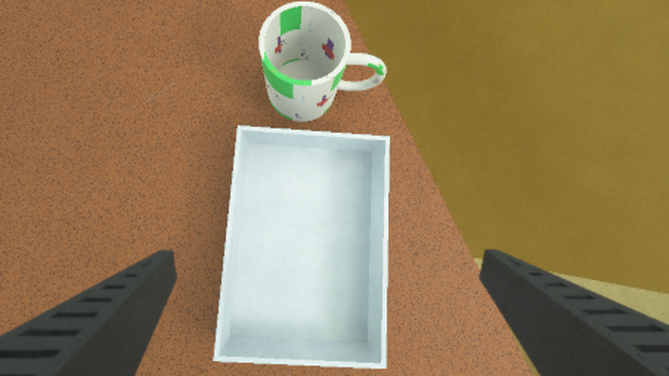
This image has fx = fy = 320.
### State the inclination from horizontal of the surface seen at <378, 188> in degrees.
88

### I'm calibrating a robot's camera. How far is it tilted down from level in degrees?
80

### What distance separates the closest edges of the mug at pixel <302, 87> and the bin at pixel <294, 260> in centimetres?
2.5

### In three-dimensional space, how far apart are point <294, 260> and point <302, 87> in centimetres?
17.5

